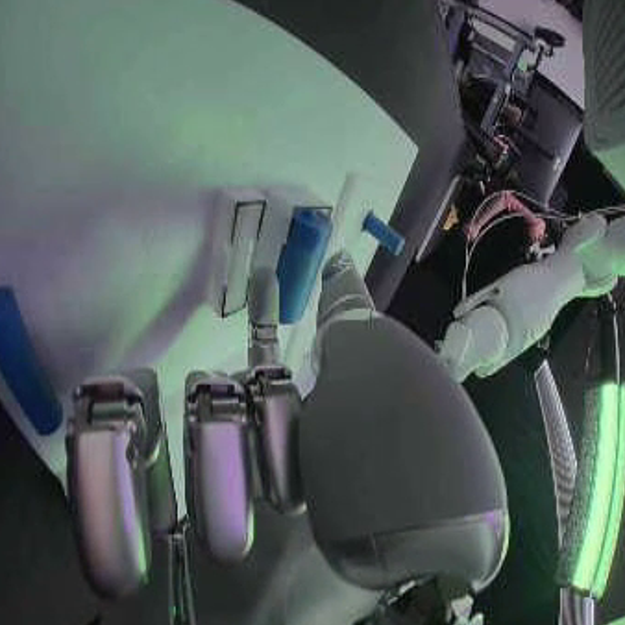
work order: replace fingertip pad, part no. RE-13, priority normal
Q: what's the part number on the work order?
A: RE-13
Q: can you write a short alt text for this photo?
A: a robot hand reaches toward a blue piece on a pale surface, with cluttered equipment in the background.
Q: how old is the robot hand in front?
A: can't tell its age from the photo
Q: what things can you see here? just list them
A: robot hands, blue pieces, white surface, cables, glowing green strip
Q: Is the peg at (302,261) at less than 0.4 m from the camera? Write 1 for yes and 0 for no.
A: 1
